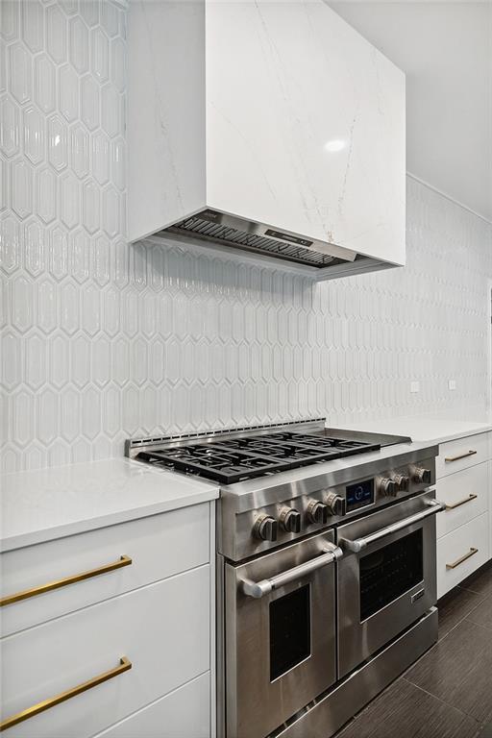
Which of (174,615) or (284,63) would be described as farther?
(284,63)

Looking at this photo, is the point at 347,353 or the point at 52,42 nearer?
the point at 52,42

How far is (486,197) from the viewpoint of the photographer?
3826 mm

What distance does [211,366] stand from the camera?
204cm

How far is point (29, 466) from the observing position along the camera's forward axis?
1528mm

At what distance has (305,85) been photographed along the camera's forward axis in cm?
168

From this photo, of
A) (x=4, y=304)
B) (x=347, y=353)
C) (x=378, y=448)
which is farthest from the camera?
(x=347, y=353)

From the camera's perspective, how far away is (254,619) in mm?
1328

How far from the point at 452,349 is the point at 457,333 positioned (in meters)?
0.17

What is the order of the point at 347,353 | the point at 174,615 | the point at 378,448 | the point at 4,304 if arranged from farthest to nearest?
the point at 347,353, the point at 378,448, the point at 4,304, the point at 174,615

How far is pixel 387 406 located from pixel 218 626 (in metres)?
2.07

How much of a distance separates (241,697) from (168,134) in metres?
1.74

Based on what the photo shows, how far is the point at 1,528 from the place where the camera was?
99 centimetres

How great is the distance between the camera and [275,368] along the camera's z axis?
2311mm

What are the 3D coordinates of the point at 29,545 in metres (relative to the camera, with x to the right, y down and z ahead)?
(-0.45, 0.37, 0.97)

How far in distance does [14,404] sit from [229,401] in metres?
0.90

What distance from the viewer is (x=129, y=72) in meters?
1.78

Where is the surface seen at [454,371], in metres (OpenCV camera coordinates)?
(1.72, 0.02, 3.85)

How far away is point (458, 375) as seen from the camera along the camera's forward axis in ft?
12.8

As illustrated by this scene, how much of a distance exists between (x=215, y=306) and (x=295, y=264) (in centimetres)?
49

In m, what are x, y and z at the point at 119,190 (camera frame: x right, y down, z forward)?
(-0.48, -0.68, 1.76)

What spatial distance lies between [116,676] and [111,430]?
82cm

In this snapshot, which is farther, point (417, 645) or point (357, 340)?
point (357, 340)
